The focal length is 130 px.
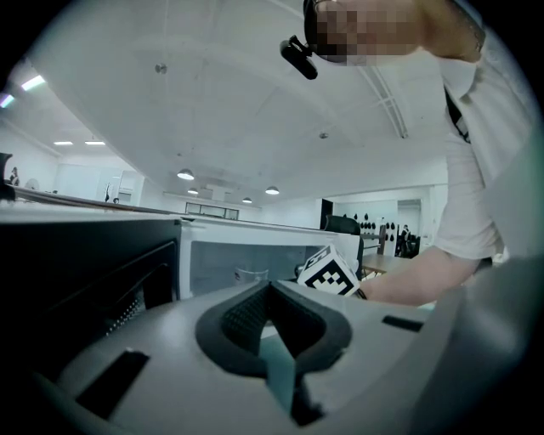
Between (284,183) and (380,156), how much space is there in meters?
4.014

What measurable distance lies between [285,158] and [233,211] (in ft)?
16.003

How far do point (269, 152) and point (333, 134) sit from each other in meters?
2.168

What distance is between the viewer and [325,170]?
4.077 metres

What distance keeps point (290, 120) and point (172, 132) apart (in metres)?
3.433

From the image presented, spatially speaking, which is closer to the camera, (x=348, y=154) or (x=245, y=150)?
(x=348, y=154)

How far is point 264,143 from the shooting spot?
146.75 inches

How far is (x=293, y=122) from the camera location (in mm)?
2797

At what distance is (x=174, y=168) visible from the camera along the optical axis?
4906 millimetres

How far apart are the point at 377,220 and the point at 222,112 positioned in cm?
605.4

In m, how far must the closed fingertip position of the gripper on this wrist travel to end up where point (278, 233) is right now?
0.099

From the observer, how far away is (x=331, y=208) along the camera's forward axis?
5.291m

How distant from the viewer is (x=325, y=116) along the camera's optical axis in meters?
2.355

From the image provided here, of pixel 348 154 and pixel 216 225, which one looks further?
pixel 348 154

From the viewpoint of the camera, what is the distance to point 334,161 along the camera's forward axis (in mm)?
3785

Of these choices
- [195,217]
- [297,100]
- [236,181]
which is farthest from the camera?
[236,181]

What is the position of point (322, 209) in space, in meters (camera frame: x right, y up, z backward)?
(2.068, 0.298, -4.947)

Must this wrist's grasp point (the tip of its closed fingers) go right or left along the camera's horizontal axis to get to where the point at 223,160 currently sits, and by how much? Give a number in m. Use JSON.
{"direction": "left", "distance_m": 1.934}

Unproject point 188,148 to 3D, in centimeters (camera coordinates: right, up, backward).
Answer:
(-294.4, 244.0, -376.1)

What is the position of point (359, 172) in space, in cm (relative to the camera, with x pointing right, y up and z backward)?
(252.6, 126.7, -315.8)

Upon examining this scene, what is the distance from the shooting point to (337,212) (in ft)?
17.943

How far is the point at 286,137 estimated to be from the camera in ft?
11.092

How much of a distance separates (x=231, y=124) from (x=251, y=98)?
104.0cm

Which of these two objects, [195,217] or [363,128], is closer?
[195,217]

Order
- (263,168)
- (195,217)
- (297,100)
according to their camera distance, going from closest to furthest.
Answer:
1. (195,217)
2. (297,100)
3. (263,168)

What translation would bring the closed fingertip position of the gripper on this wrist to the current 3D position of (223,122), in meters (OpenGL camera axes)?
(-1.302, 2.591, -2.761)
